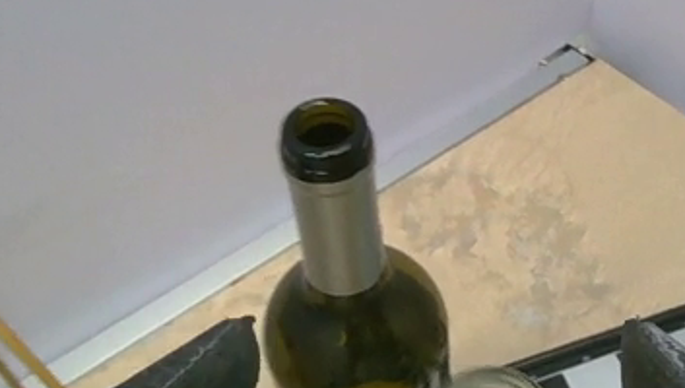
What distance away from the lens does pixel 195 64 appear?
51.5 cm

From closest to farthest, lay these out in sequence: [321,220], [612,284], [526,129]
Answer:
1. [321,220]
2. [612,284]
3. [526,129]

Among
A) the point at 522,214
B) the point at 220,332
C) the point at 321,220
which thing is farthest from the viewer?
the point at 522,214

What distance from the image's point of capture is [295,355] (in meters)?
0.318

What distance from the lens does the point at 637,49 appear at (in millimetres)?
696

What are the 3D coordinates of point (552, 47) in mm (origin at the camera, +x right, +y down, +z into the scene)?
(184, -129, 714)

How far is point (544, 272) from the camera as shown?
1.837ft

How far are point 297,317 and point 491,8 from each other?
0.398 metres

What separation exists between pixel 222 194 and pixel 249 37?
0.116 meters

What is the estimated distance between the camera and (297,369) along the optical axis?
32.0 cm

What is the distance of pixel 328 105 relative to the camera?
25.6 centimetres

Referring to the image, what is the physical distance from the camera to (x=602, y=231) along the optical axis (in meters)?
0.576

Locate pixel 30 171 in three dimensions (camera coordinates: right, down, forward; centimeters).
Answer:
(-16.9, -1.2, 49.2)

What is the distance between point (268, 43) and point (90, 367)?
0.766ft

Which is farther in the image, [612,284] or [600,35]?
[600,35]

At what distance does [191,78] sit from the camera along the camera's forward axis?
1.703 ft

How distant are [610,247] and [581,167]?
78 mm

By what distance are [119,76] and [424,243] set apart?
0.228 m

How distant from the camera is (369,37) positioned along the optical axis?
0.583 meters

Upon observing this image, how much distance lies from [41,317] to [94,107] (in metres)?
0.147

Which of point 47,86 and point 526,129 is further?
point 526,129

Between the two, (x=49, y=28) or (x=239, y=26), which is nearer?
(x=49, y=28)

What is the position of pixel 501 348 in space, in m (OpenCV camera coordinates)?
(0.102, 0.099, 0.525)
